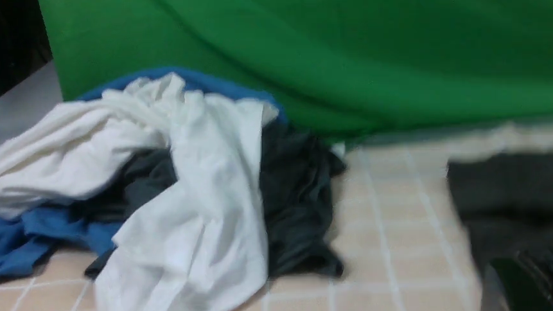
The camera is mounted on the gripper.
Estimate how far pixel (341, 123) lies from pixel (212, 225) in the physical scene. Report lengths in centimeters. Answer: Approximately 26.5 centimeters.
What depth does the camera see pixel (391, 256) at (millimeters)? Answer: Approximately 453 millimeters.
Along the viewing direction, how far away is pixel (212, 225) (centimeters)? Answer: Approximately 44.6 centimeters.
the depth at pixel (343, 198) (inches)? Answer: Approximately 21.2 inches.
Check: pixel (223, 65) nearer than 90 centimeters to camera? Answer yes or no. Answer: Yes.
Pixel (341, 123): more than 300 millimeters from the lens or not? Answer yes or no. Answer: Yes.
